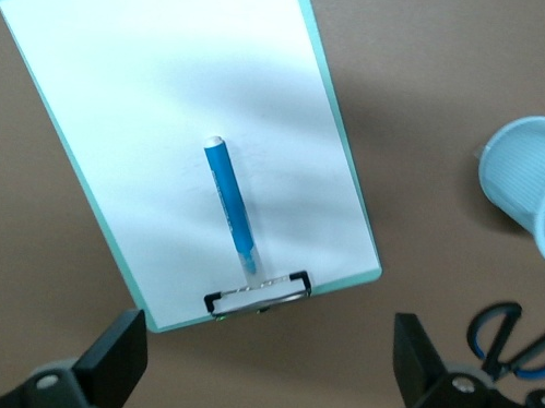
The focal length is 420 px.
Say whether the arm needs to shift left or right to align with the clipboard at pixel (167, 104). left
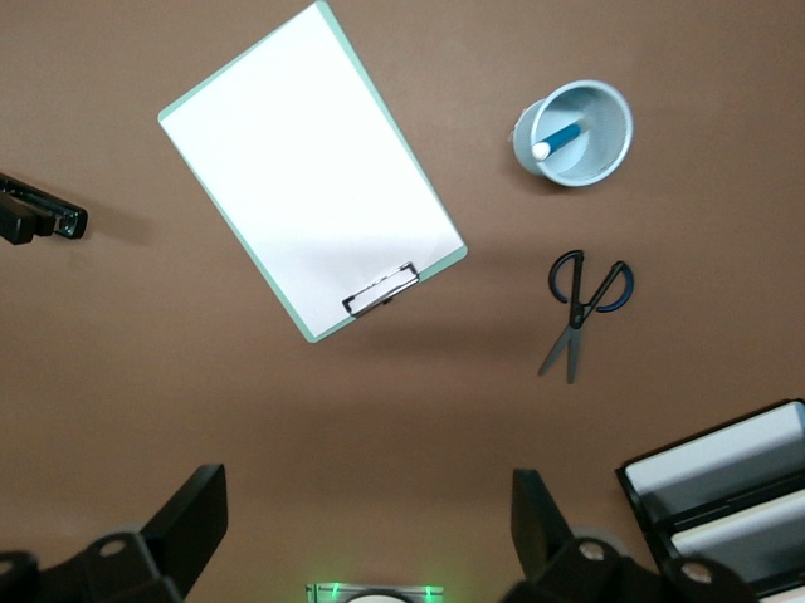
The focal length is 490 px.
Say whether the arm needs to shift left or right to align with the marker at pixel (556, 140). right
